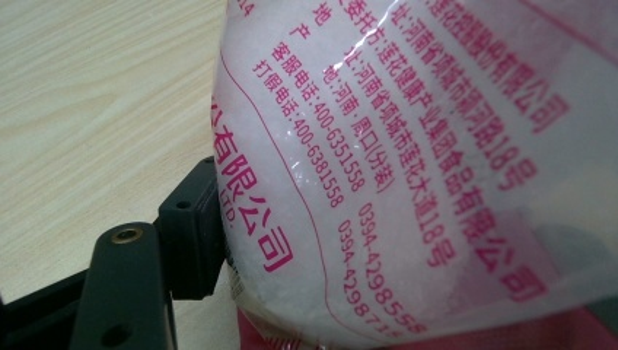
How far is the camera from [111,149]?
13.9cm

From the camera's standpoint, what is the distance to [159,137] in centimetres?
14.0

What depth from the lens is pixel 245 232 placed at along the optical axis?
0.074 m

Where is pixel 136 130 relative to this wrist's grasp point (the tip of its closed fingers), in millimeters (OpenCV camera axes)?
(-89, -22, 32)

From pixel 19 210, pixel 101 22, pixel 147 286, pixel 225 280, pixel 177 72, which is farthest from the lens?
pixel 101 22

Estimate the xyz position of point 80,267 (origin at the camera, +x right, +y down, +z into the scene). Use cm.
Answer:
(-8.2, 3.3, 11.3)

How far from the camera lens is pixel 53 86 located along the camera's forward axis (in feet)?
0.534

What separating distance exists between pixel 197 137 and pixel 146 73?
5.6 centimetres

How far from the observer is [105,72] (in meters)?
0.166

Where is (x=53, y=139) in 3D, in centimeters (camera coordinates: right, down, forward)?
(-11.8, -1.7, 14.4)

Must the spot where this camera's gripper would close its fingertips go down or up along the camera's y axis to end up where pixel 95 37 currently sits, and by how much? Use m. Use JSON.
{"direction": "up", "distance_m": 0.082}

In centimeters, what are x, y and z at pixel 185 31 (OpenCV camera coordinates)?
(-7.0, -8.2, 17.9)

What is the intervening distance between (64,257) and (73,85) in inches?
3.76

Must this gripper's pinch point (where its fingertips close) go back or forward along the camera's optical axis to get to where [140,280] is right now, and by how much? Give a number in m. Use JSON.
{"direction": "back", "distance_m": 0.057}

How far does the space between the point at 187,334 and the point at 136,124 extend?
96 millimetres

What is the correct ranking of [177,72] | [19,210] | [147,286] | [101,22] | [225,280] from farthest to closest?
[101,22] → [177,72] → [19,210] → [225,280] → [147,286]

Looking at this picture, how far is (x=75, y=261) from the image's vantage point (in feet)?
0.373

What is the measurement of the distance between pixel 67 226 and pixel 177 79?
0.082 meters

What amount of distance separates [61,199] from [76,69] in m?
0.082

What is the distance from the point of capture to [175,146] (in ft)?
0.451

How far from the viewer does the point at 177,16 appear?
187 mm

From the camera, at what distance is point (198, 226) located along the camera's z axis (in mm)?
71

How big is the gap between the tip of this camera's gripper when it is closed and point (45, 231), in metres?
0.113

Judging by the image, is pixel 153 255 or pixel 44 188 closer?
pixel 153 255

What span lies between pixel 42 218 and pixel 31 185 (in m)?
0.019

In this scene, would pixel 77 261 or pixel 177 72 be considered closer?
pixel 77 261

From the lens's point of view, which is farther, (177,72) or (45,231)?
(177,72)
